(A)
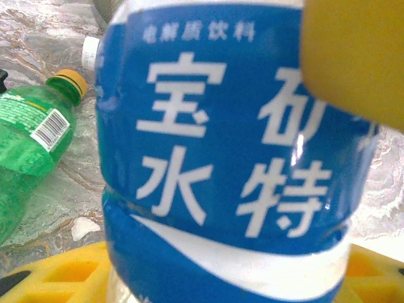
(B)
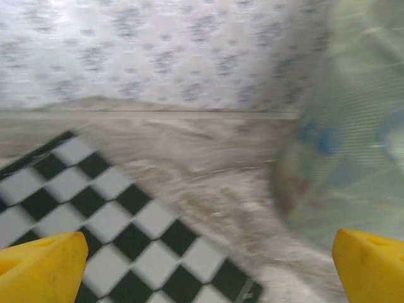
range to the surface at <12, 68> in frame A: 23.9 cm
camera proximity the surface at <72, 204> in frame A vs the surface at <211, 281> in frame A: The surface at <211, 281> in frame A
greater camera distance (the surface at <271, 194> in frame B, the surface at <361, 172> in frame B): The surface at <271, 194> in frame B
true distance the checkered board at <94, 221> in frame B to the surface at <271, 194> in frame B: 27.6 cm
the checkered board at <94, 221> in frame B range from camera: 30.3 cm
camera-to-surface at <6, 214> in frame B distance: 29.0 cm
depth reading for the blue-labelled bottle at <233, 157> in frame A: 4.7 cm
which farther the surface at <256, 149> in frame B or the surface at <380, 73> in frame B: The surface at <256, 149> in frame B
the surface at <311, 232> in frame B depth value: 37.0 cm
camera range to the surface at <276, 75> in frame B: 50.2 cm
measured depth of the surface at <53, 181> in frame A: 21.3 cm
